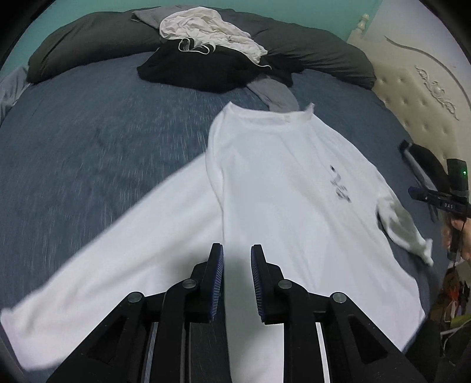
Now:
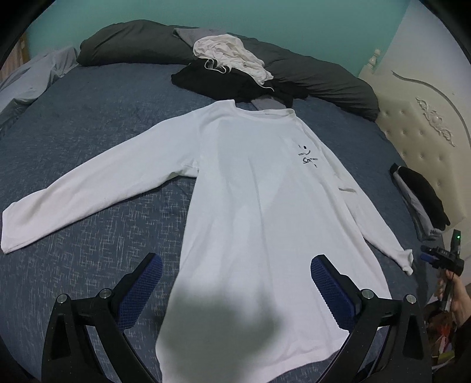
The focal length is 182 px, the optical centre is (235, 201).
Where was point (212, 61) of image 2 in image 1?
[187, 40]
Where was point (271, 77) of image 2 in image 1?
[265, 51]
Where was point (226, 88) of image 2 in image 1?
[211, 73]
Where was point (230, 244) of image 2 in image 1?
hidden
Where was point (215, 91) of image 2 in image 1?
[197, 79]
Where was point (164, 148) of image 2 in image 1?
[151, 196]
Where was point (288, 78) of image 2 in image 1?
[277, 50]
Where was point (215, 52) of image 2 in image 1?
[189, 30]
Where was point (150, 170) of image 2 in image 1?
[143, 242]
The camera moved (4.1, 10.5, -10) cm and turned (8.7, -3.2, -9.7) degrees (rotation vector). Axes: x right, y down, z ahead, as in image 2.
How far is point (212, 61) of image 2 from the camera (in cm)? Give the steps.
In image 1: (187, 40)
Lens distortion: too large to triangulate
Depth by eye ≈ 49.3 cm
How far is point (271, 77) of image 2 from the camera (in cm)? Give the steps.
In image 1: (265, 51)
Lens distortion: too large to triangulate
Depth by eye ≈ 53.8 cm
